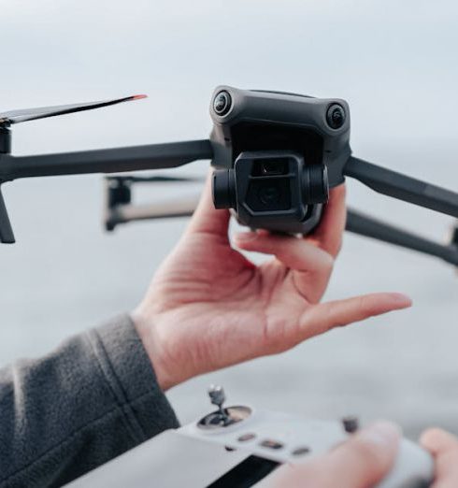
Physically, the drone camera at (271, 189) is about 6 cm in length.
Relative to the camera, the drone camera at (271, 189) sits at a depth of 69 cm.
